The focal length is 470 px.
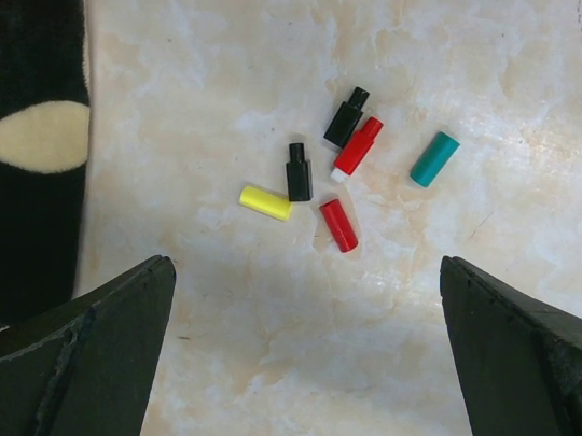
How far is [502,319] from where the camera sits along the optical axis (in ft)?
0.330

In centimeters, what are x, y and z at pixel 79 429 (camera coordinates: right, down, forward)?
(-4.0, 4.0, 9.0)

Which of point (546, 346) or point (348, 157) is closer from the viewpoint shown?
point (546, 346)

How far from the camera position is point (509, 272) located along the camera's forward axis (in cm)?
26.6

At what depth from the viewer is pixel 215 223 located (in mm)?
296

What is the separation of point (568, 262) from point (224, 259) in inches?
8.04

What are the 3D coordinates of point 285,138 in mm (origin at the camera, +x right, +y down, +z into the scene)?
(-3, -47, 273)

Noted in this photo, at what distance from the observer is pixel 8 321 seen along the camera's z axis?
0.286 meters

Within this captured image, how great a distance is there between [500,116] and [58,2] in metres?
0.246

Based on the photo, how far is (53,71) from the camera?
0.259 metres

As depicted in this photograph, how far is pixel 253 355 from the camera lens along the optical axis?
0.315m

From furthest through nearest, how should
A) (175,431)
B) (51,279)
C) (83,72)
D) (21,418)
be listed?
1. (175,431)
2. (51,279)
3. (83,72)
4. (21,418)

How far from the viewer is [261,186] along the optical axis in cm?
28.4

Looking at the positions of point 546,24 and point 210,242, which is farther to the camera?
point 210,242

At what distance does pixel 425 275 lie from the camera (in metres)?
0.277

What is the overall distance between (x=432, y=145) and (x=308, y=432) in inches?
8.27

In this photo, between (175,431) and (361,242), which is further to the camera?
(175,431)

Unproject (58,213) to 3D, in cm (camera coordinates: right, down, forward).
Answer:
(-14.1, -0.3, 28.5)

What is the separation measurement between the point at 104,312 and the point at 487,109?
0.726 feet

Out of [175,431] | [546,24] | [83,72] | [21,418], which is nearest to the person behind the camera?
[21,418]

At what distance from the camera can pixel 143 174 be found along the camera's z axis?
298 millimetres

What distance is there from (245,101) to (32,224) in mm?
141

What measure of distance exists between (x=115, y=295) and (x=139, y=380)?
0.090 ft
